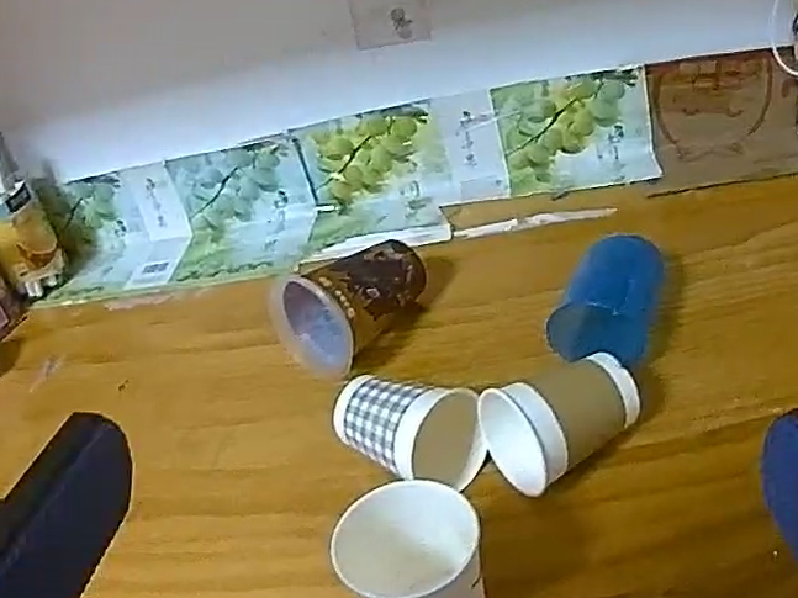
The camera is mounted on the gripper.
| the blue cup range from camera | 49.6cm |
| depth at the white cup at (x=411, y=566) | 34.7cm |
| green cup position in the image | Green cup not found |
| checked cup pixel | (x=408, y=427) |
